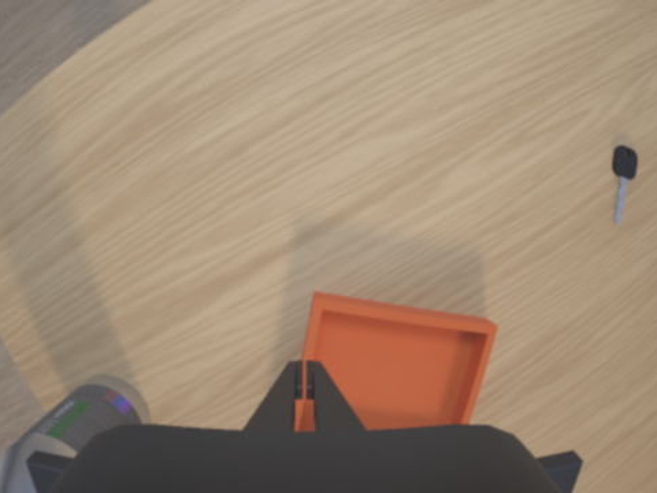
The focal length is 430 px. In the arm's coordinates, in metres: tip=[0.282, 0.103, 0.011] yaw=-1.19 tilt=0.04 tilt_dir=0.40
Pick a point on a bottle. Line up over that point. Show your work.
Bottle: pixel (71, 427)
Where the gripper would land: (304, 310)
Error right in the picture ≈ -0.110 m
Error up in the picture ≈ -0.045 m
Picture right, in the arm's axes = (cos(yaw), sin(yaw)) = (cos(-1.19), sin(-1.19)) = (0.372, -0.928)
Picture up, in the arm's axes = (-sin(yaw), cos(yaw)) = (0.928, 0.372)
Move = error right · picture right + error up · picture up = -0.110 · (0.372, -0.928) + (-0.045) · (0.928, 0.372) = (-0.083, 0.085) m
New position = tip + move = (0.282, 0.103) + (-0.083, 0.085) = (0.199, 0.188) m
Distance to move = √((-0.083)² + 0.085²) = 0.119 m
Lined up before the move (within 0.02 m)? 0.119 ≥ 0.02, so no
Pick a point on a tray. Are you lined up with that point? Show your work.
Tray: pixel (396, 360)
Where the gripper would land: (304, 310)
Error right in the picture ≈ 0.050 m
Error up in the picture ≈ -0.029 m
Picture right, in the arm's axes = (cos(yaw), sin(yaw)) = (cos(-1.19), sin(-1.19)) = (0.372, -0.928)
Picture up, in the arm's axes = (-sin(yaw), cos(yaw)) = (0.928, 0.372)
Move = error right · picture right + error up · picture up = 0.050 · (0.372, -0.928) + (-0.029) · (0.928, 0.372) = (-0.008, -0.057) m
New position = tip + move = (0.282, 0.103) + (-0.008, -0.057) = (0.274, 0.046) m
Distance to move = √((-0.008)² + (-0.057)²) = 0.058 m
Lined up (within 0.02 m)? 0.058 ≥ 0.02, so no
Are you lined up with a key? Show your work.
Key: pixel (624, 174)
Where the gripper would land: (304, 310)
Error right in the picture ≈ 0.199 m
Error up in the picture ≈ 0.081 m
Picture right, in the arm's axes = (cos(yaw), sin(yaw)) = (cos(-1.19), sin(-1.19)) = (0.372, -0.928)
Picture up, in the arm's axes = (-sin(yaw), cos(yaw)) = (0.928, 0.372)
Move = error right · picture right + error up · picture up = 0.199 · (0.372, -0.928) + 0.081 · (0.928, 0.372) = (0.149, -0.155) m
New position = tip + move = (0.282, 0.103) + (0.149, -0.155) = (0.431, -0.052) m
Distance to move = √(0.149² + (-0.155)²) = 0.215 m
Lined up (within 0.02 m)? 0.215 ≥ 0.02, so no
